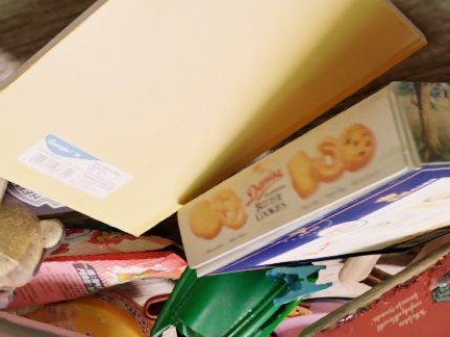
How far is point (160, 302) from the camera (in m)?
0.80
